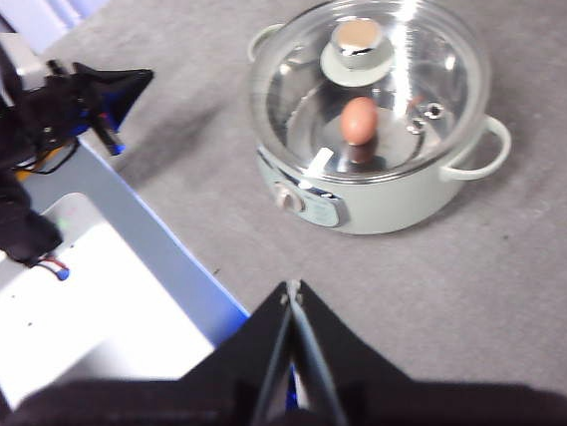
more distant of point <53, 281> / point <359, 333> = point <53, 281>
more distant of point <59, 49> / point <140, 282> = point <59, 49>
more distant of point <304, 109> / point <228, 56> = point <228, 56>
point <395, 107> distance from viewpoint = 21.5in
